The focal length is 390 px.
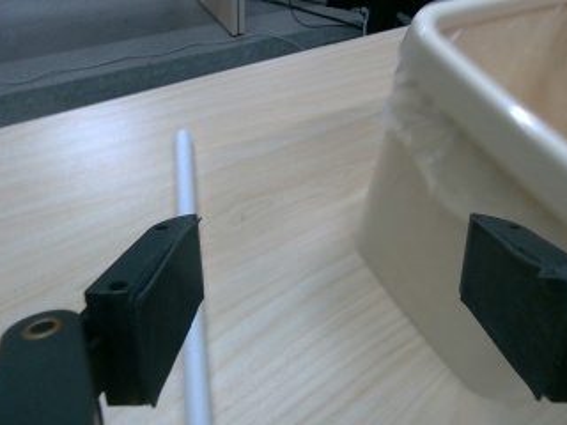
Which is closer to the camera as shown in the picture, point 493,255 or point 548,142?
point 493,255

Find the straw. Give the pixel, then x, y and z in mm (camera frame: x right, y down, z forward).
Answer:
(188,177), at (-69, -25, 288)

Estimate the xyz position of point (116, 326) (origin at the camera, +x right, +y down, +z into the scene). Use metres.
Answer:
(-0.028, 0.019, 0.067)

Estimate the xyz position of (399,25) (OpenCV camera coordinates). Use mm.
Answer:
(479, -769, 1552)

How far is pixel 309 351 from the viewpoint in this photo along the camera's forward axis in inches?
8.65

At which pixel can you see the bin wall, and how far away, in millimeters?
(424, 231), 188 millimeters

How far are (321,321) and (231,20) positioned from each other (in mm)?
1667

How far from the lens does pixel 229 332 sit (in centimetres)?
22.4

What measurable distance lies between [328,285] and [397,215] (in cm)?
7.0

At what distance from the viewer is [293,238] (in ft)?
0.87

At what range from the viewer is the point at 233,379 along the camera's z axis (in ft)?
0.68

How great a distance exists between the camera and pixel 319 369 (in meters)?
0.21

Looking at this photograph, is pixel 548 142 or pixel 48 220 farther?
pixel 48 220

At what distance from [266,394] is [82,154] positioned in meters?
0.22

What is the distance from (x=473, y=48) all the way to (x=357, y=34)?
1711mm

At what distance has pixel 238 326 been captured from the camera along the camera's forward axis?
0.23 metres

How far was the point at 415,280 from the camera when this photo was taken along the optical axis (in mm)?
213

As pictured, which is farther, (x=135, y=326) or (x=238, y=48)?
(x=238, y=48)

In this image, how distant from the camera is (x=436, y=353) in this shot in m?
0.22
